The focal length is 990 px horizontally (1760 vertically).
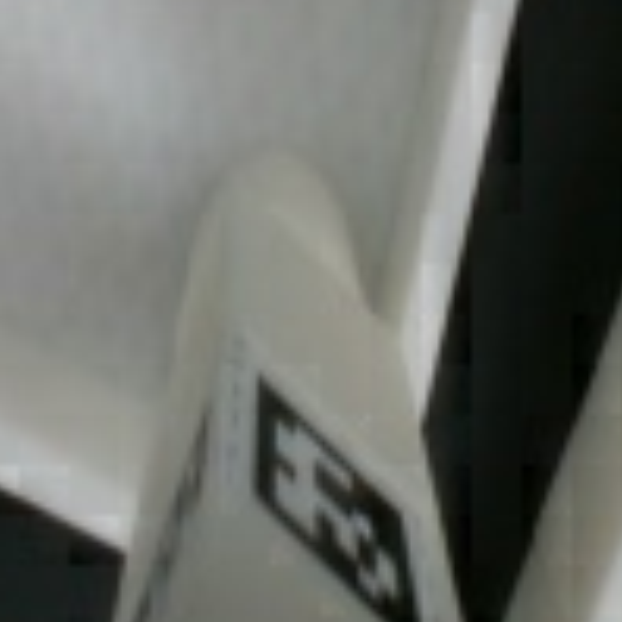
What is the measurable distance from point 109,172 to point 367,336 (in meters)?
0.063

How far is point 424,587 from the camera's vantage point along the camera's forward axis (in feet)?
0.358

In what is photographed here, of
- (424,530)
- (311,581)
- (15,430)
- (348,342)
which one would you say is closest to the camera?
(311,581)

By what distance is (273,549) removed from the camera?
9.3 centimetres

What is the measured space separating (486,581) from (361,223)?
0.051 m

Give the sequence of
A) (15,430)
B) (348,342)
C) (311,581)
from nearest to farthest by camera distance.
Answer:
(311,581) → (348,342) → (15,430)

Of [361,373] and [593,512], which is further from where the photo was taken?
[593,512]

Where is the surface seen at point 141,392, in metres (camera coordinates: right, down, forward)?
(-0.034, 0.009, 0.195)

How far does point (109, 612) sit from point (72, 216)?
0.048 m

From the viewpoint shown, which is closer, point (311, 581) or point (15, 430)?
point (311, 581)

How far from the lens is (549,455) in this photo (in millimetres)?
200

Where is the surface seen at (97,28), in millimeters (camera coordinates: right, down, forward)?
(-39, -29, 182)

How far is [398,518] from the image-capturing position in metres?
0.117

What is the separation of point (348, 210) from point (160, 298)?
0.038 meters

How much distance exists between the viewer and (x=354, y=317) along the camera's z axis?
15.0cm

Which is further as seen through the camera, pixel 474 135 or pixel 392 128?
pixel 392 128

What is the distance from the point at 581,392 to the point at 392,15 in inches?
2.25

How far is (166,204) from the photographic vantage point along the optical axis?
0.188 meters

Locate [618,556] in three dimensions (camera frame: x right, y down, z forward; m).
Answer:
(0.053, 0.024, 0.172)

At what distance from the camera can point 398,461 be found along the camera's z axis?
127mm

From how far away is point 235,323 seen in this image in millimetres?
121

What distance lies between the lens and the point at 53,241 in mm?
189

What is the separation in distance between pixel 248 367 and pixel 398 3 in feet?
0.262
